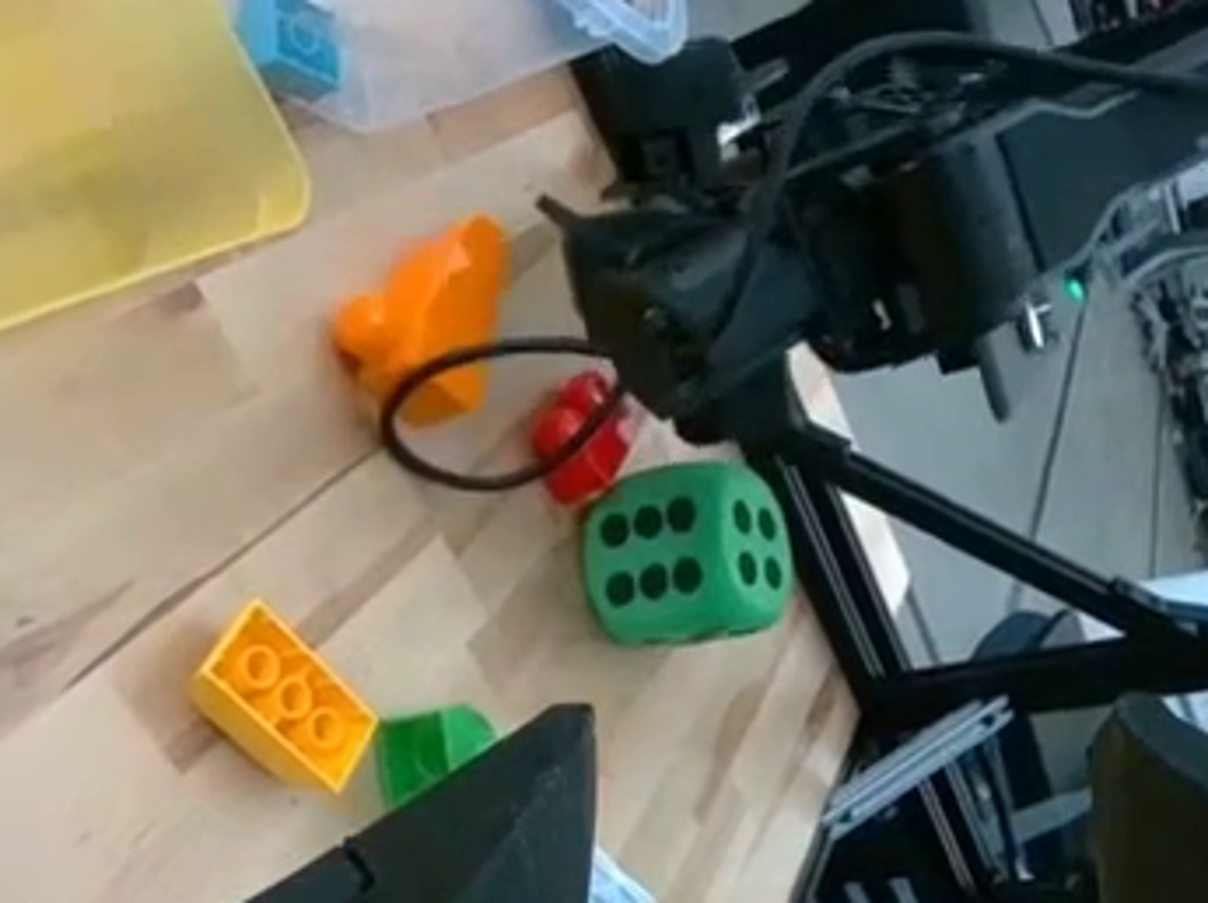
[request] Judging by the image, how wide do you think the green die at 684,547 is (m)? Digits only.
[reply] 0.103
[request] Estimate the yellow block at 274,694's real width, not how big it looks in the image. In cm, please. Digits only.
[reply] 3.4
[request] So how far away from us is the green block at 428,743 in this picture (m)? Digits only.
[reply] 0.419
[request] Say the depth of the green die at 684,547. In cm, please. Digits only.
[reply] 53.1
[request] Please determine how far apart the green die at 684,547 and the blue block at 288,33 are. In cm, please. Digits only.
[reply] 26.4
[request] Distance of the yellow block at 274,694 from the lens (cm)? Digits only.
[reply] 36.8
